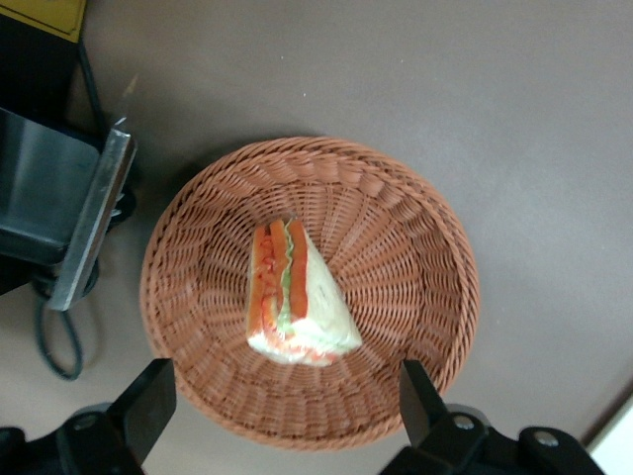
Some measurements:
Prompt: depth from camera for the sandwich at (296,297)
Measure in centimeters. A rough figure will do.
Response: About 26 cm.

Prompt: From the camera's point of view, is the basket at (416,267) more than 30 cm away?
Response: yes

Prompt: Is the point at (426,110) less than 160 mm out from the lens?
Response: no

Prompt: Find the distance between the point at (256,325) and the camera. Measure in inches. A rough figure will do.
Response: I'd estimate 10 in.

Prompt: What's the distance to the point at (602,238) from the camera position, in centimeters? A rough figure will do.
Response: That's 37 cm.

